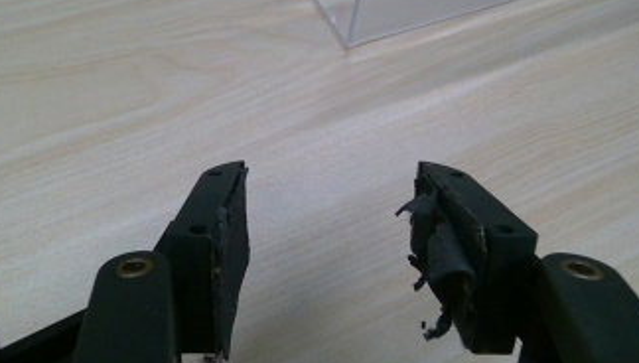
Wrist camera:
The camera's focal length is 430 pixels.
Q: Pixel (196, 20) farther than pixel (300, 192) by, in mm? Roughly is fine. Number only.
A: 36
Q: Depth-wise, how much farther is pixel (318, 10) than pixel (606, 174), in mm? Roughly is fine. Number only.
A: 31
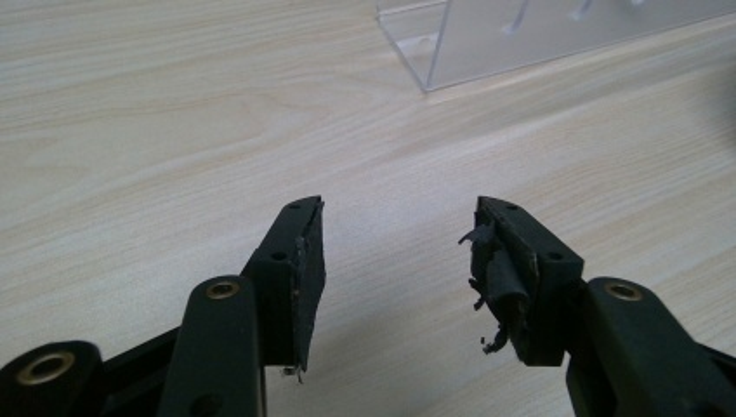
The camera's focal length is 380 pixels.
Q: Pixel (523, 66) farther than pixel (358, 284) by, in mm? Roughly is fine. Number only.
A: 61
